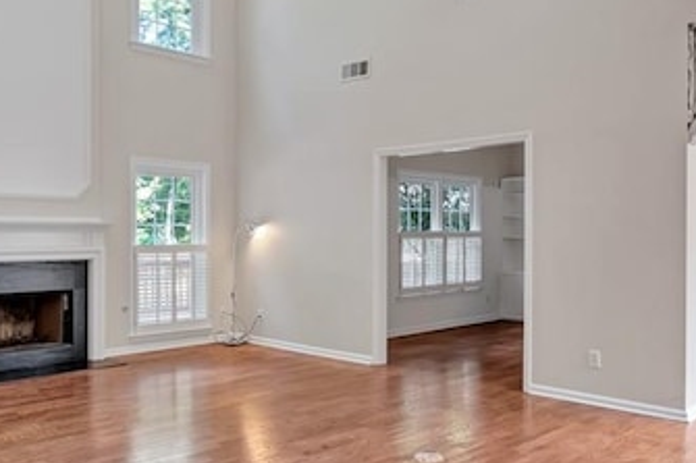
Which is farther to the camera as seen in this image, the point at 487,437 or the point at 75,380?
the point at 75,380

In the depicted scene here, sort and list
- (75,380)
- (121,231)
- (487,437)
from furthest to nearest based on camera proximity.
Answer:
(121,231), (75,380), (487,437)

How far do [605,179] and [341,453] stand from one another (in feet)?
9.43

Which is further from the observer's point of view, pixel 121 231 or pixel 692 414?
pixel 121 231

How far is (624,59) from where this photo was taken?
523cm

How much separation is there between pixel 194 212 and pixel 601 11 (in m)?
4.71

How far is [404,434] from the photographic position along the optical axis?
4.48 m

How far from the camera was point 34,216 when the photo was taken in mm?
6361

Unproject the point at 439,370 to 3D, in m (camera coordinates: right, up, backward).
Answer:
(0.86, -1.34, -6.67)

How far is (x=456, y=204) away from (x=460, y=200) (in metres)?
0.11

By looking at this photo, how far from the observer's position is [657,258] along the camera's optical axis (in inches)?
200

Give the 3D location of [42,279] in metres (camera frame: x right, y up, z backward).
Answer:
(-2.92, -0.46, -6.42)

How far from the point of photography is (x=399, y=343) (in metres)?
8.32

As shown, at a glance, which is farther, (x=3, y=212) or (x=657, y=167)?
(x=3, y=212)

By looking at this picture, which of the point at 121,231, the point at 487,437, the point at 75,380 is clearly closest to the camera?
the point at 487,437

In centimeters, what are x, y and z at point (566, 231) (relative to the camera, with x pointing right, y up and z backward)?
(169, -1, -554)

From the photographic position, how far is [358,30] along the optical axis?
22.8ft

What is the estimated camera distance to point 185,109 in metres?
7.78

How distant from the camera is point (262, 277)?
7923 millimetres

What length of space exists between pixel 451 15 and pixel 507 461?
3920 mm

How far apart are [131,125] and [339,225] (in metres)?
2.47

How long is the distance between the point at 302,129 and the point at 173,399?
338 centimetres

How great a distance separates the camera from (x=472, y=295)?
10162 mm
